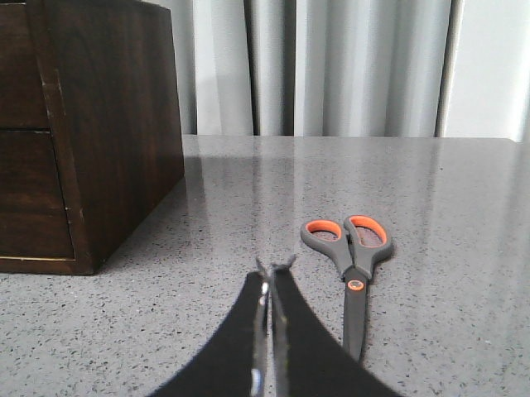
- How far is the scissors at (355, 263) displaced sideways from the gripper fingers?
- Right: 2.7 inches
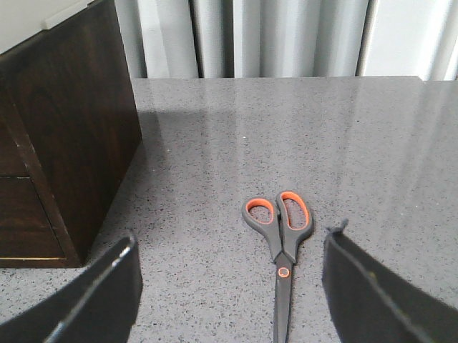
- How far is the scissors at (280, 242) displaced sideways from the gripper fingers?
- Right: 2.0 inches
